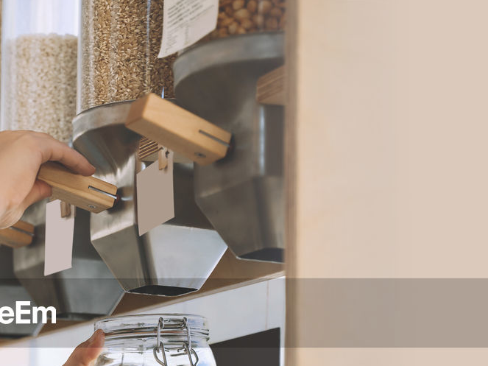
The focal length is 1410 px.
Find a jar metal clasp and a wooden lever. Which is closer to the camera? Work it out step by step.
Jar metal clasp: pixel (186, 348), depth ≈ 136.8 cm
Wooden lever: pixel (177, 129), depth ≈ 121.6 cm
Depths: 121.6 < 136.8
Closer: wooden lever
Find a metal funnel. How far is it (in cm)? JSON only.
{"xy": [253, 146], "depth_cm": 122.7}
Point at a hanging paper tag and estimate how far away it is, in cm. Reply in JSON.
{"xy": [155, 194], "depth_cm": 132.8}
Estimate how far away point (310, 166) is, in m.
1.163
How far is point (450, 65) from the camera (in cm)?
120.4
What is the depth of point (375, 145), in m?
1.193
